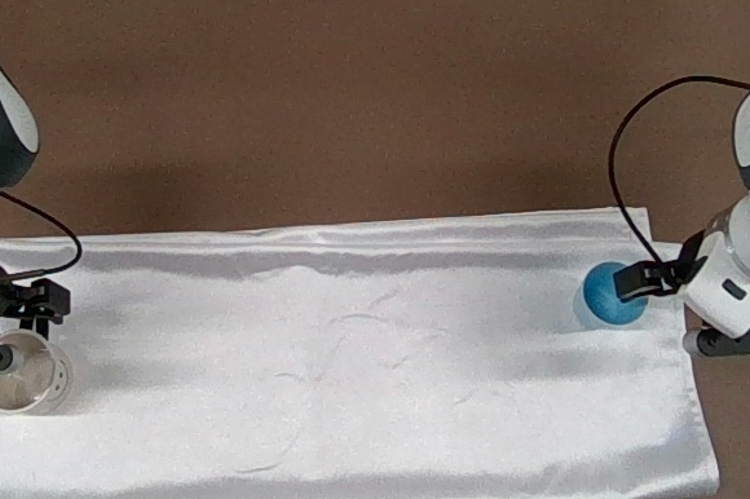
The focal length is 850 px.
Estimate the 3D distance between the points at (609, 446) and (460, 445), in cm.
17.3
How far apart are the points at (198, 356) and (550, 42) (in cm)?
63.7
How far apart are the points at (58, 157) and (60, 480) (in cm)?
41.4
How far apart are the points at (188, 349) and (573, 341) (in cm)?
47.0
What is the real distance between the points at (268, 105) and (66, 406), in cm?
46.2
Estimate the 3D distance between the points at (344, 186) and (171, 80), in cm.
28.4
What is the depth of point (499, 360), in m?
1.03
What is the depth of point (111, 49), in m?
1.20
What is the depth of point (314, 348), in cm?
103.4
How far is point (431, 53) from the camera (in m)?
1.18
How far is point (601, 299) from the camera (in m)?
1.05
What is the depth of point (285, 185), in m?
1.12
